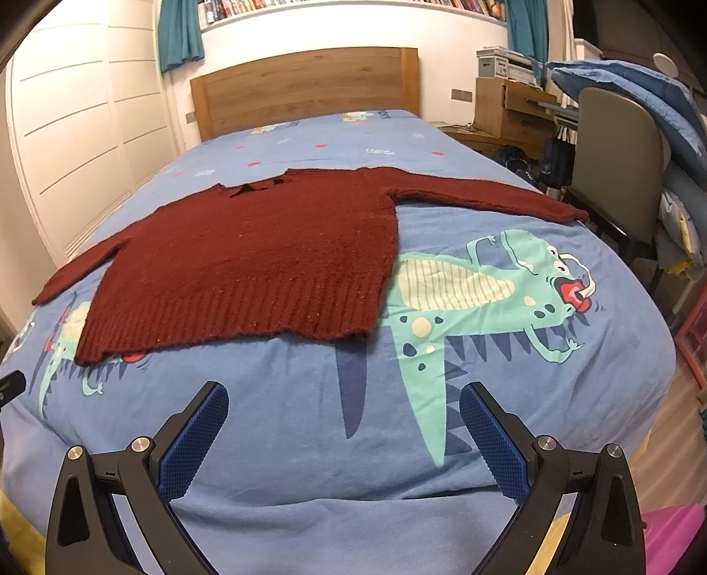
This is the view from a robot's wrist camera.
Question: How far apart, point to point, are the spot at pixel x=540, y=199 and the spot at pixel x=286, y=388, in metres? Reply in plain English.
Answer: Measured point to point, the spot at pixel x=540, y=199 and the spot at pixel x=286, y=388 are 0.55 metres apart.

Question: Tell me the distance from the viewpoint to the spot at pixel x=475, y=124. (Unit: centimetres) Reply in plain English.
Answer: The spot at pixel x=475, y=124 is at a depth of 173 centimetres.

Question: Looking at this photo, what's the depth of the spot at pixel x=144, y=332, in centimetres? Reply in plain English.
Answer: The spot at pixel x=144, y=332 sits 24 centimetres from the camera.

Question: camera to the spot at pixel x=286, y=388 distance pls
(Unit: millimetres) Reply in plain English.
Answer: The distance from the camera to the spot at pixel x=286, y=388 is 199 millimetres.

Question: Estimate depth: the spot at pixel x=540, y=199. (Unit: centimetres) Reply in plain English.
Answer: From where the picture was taken, the spot at pixel x=540, y=199 is about 45 centimetres away.

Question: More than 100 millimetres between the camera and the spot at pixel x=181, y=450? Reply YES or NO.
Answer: NO

